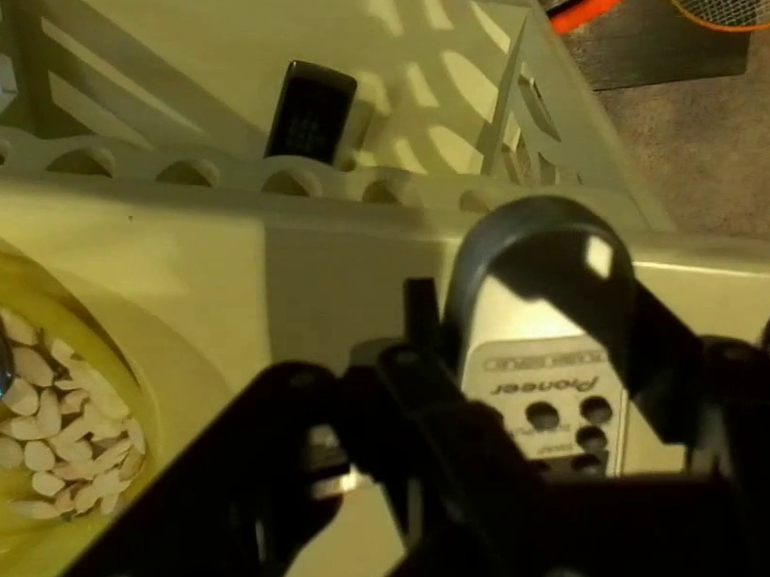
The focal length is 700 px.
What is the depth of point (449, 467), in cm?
9.0
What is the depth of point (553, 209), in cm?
14.5
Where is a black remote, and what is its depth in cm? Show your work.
Position in the image: (319, 89)
Edge pixels: (277, 106), (344, 124)
Apparent span = √((344 - 277)² + (124 - 106)²) = 69 px
Actual span ≈ 5.3 cm
Distance = focal length · actual span / apparent span = 700 · 5.3 / 69 = 53.8 cm
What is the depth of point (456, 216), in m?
0.23
